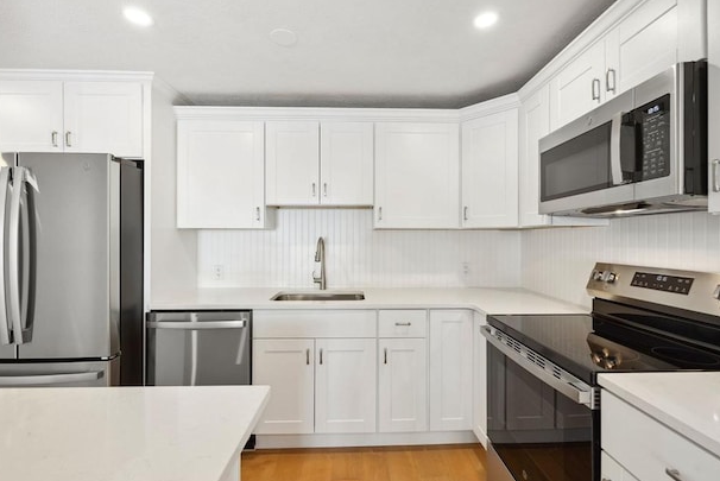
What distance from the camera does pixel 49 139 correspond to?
2.44 meters

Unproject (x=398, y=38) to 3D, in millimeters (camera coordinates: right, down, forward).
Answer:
(189, -985, 2015)

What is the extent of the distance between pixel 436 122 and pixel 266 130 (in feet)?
3.81

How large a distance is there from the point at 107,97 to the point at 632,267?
2.92 meters

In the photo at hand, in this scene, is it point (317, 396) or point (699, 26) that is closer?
point (699, 26)

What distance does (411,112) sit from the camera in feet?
9.29

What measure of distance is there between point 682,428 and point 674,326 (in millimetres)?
815

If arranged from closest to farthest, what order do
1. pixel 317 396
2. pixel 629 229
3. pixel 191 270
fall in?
pixel 629 229 < pixel 317 396 < pixel 191 270

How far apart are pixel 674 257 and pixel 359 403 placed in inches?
69.2

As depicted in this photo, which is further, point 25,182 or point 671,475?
point 25,182

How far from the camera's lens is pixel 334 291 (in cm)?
302

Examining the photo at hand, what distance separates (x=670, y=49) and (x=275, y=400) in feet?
7.98

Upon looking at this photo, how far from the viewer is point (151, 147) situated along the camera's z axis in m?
2.46

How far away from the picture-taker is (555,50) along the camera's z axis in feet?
7.08

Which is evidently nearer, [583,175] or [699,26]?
[699,26]

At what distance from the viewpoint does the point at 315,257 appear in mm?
3083

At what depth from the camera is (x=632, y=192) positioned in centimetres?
130

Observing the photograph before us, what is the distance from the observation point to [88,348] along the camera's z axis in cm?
216

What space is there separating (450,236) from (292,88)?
157 centimetres

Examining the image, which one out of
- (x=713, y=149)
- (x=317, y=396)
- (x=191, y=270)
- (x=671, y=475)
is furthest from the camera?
(x=191, y=270)

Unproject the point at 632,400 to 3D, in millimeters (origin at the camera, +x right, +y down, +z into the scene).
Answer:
(668, 393, 1010)

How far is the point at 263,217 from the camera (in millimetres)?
2808

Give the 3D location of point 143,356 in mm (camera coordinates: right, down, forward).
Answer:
(-1264, 679, 2429)
